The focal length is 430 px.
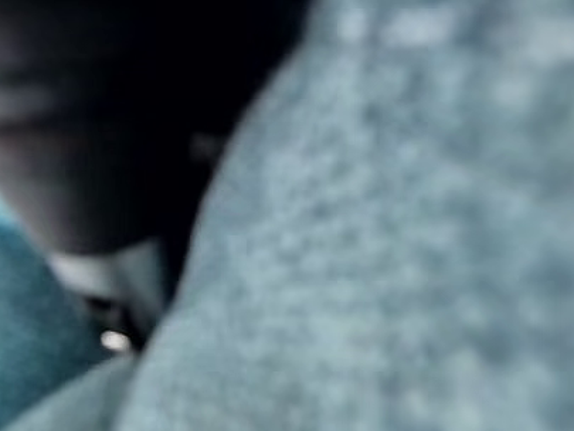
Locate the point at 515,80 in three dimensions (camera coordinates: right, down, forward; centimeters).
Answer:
(2.8, -1.7, 5.6)

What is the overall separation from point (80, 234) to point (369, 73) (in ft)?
0.16

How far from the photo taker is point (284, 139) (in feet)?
0.17

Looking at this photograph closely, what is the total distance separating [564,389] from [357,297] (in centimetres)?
2.5

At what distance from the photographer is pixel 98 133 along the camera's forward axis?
49 millimetres

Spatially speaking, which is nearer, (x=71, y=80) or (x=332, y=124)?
(x=71, y=80)

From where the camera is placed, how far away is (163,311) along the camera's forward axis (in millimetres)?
76

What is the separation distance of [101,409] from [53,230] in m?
0.03

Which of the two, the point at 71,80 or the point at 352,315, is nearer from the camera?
the point at 71,80

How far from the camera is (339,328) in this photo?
2.57 inches

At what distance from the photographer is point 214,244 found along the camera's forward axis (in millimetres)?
62

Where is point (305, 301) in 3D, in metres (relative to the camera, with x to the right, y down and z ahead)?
(0.002, 0.013, 0.065)

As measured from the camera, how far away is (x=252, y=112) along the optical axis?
0.204 ft

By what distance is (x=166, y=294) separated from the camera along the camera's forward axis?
0.244 feet

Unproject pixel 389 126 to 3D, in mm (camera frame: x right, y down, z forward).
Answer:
(15, -13, 64)

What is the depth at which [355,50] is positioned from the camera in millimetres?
65

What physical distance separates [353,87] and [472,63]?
0.02 meters

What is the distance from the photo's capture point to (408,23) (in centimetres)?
6.1

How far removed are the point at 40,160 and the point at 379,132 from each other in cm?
4.7
